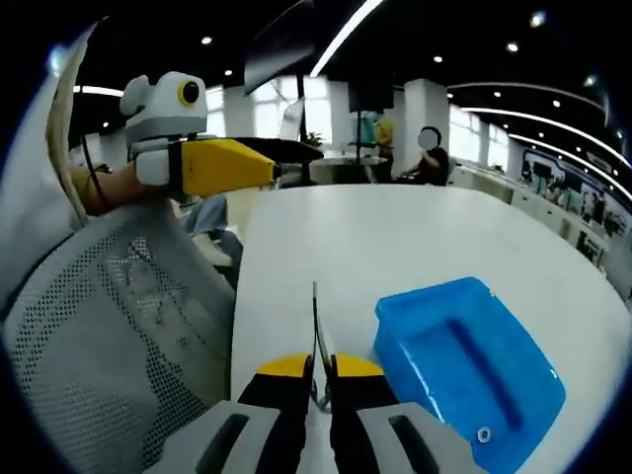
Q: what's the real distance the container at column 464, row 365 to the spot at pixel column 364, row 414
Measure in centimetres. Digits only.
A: 15.6
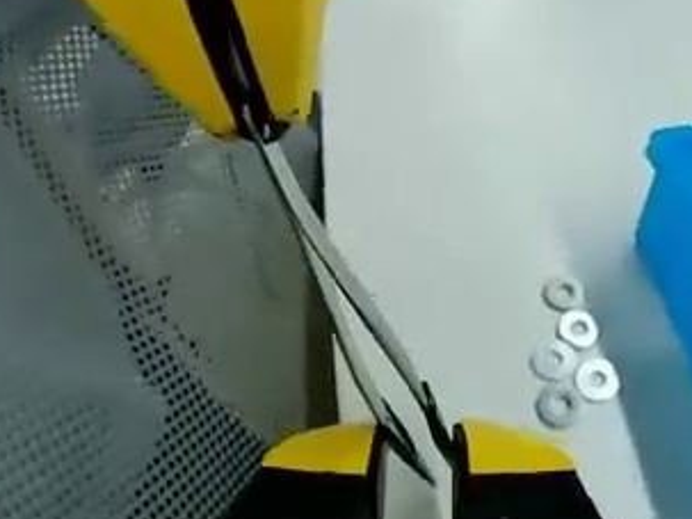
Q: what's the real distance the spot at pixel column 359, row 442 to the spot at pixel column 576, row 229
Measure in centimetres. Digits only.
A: 14.3
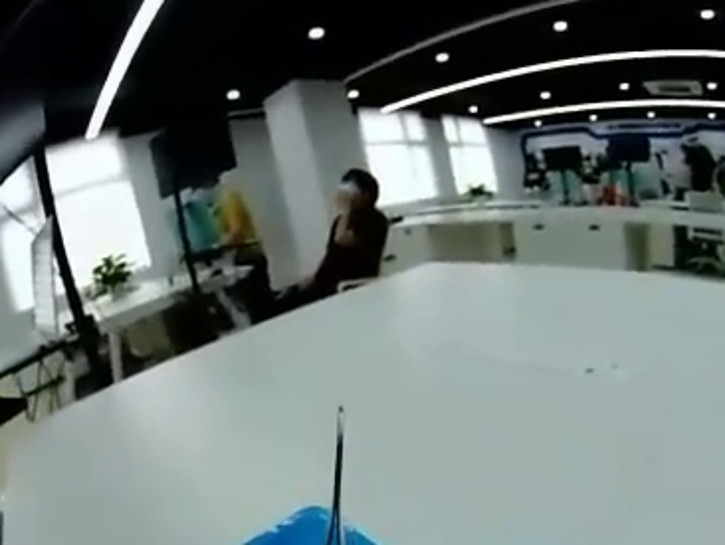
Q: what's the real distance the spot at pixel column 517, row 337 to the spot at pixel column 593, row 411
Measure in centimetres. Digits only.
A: 21.7
